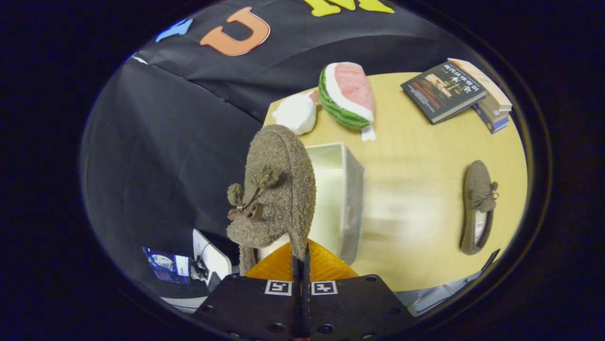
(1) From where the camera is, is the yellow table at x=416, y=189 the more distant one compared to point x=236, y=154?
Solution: No.
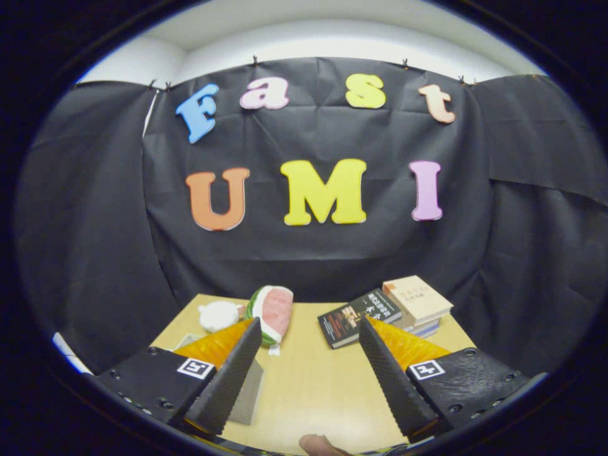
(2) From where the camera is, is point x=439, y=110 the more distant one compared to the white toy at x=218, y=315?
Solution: Yes.
